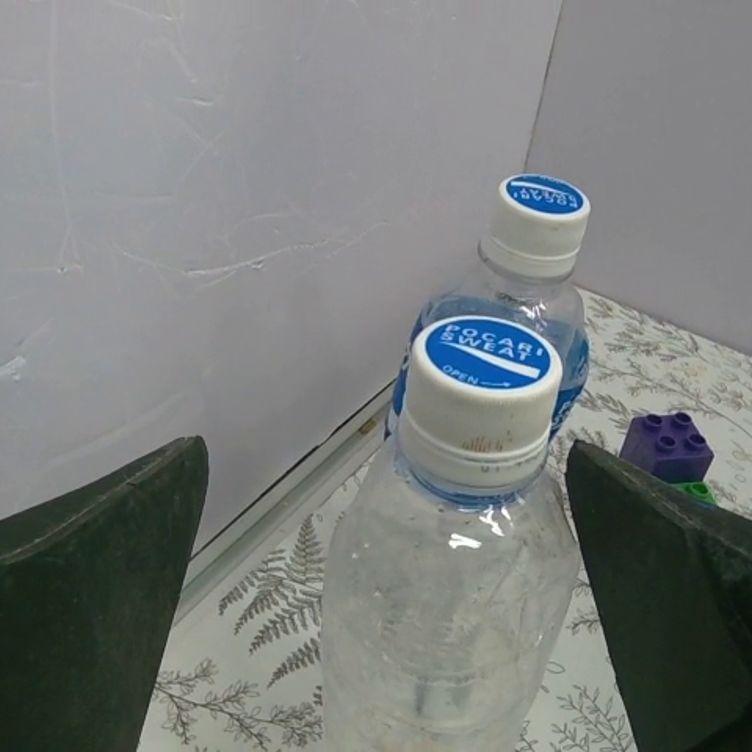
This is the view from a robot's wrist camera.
Prompt: Of the two upright gridlines in a rule-of-thirds overlay, which one, left or right, is more distant from the cap at 533,238?
Response: left

Prompt: Cropping in from just one edge, from which edge, top or bottom, would the cap at 533,238 survive longer than the bottle at 453,567?
Response: bottom

Prompt: Splitting the image down the middle and listing items per half, on which half's list, left or right, does the cap at 533,238 not appear?
Response: left

